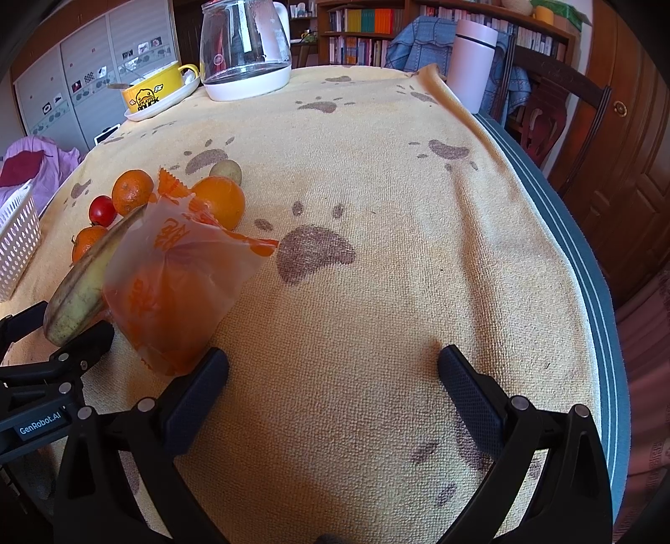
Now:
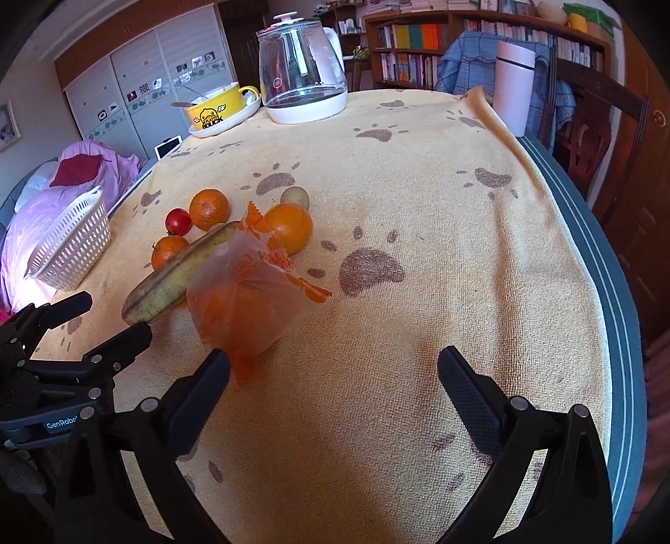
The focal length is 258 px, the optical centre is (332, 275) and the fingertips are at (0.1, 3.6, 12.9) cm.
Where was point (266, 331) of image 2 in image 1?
[191, 330]
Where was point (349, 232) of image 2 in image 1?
[288, 208]
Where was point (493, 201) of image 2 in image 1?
[451, 172]
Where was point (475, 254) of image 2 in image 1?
[436, 228]
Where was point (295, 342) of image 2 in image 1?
[227, 345]
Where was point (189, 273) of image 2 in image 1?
[105, 268]
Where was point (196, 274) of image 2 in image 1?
[111, 264]
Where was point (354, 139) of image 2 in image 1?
[295, 112]
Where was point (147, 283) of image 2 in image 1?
[62, 290]
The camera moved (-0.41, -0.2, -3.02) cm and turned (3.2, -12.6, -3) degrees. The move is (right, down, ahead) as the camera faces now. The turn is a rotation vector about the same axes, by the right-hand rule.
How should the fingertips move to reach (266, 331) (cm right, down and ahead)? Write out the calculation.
In image 1: (191, 330)
Lens distortion: too large to triangulate
Estimated depth ≈ 12.4 cm
Right of the camera ≈ -3.3 cm
Down from the camera ≈ 2.8 cm
From the fingertips = (right, down, depth) − fingertips = (-3.3, 2.8, 12.4) − (0.1, 3.6, 12.9) = (-3.4, -0.8, -0.5) cm
Between the fingers? maybe
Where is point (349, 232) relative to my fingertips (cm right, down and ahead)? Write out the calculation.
In image 1: (288, 208)
Lens distortion: small
Corrected for the turn = (288, 208) rotated by (-3.2, 12.6, 3) degrees = (348, 223)
Parallax in y = 223 − 232 = -9 px, too small to triangulate
Estimated depth ≈ 19.9 cm
Right of the camera = (x − centre x) × depth ÷ focal length = (349 − 332) × 19.9 ÷ 258 = 1.3 cm
Down from the camera = (y − centre y) × depth ÷ focal length = (232 − 275) × 19.9 ÷ 258 = -3.3 cm
From the fingertips = (right, down, depth) − fingertips = (1.3, -3.3, 19.9) − (0.1, 3.6, 12.9) = (1.2, -6.9, 7.0) cm
Between the fingers? no
